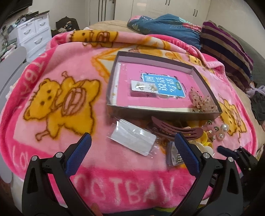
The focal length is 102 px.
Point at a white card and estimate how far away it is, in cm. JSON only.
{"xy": [132, 140], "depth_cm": 16.4}
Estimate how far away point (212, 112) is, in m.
0.196
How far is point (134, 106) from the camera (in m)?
0.220
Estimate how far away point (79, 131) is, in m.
0.165
